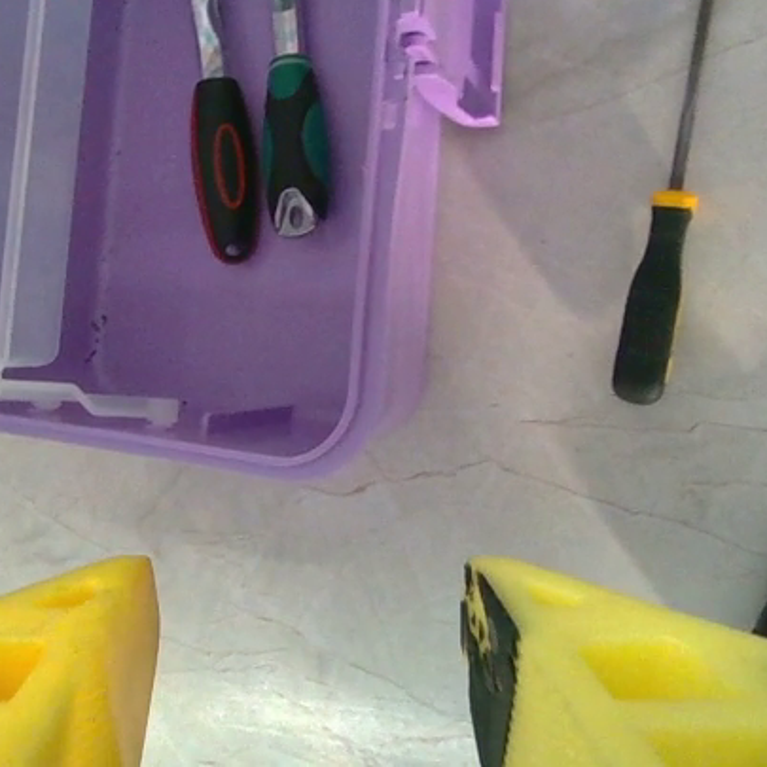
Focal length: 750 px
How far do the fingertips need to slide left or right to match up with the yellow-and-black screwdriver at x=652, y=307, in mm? 97 millimetres right
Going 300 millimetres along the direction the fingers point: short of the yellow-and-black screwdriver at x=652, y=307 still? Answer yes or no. No
